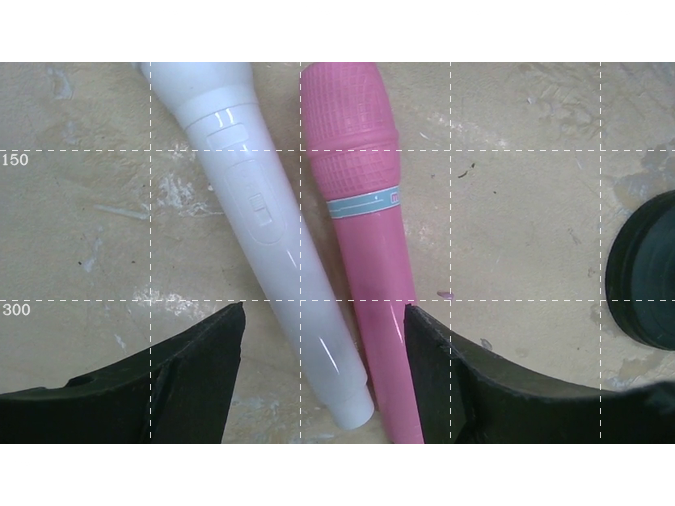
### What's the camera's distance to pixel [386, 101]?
Roughly 16.0 centimeters

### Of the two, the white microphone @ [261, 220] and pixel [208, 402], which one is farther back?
The white microphone @ [261, 220]

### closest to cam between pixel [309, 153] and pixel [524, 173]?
Pixel [309, 153]

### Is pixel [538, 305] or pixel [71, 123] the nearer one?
Pixel [71, 123]

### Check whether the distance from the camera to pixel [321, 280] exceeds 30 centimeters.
No

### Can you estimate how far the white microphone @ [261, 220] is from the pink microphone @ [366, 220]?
Roughly 4.8 centimeters

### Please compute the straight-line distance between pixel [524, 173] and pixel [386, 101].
Roughly 10.7 centimeters

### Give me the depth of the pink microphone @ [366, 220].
Roughly 16.3 centimeters

